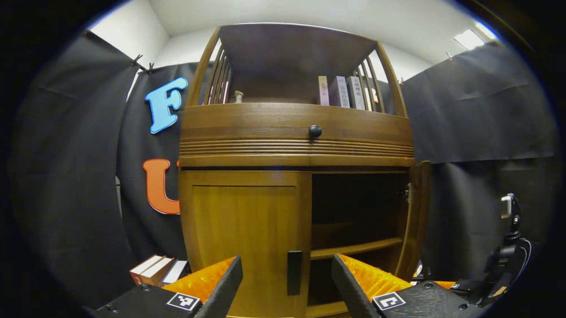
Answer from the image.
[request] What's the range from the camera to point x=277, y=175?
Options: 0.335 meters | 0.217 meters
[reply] 0.335 meters
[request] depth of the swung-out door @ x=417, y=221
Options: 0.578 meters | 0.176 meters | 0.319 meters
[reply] 0.319 meters
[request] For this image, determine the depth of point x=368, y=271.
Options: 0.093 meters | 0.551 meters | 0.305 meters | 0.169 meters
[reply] 0.093 meters
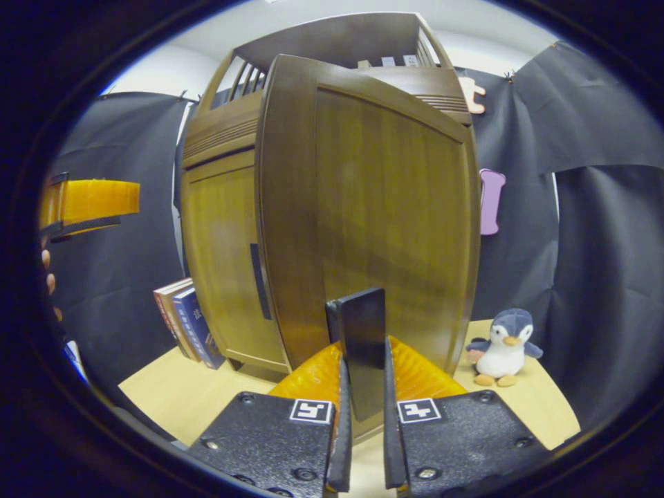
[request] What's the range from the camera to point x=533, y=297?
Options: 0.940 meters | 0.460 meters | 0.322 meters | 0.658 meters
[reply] 0.658 meters
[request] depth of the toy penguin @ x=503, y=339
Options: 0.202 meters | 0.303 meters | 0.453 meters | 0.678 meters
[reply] 0.303 meters
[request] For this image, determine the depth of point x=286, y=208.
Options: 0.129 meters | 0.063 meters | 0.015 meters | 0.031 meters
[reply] 0.129 meters
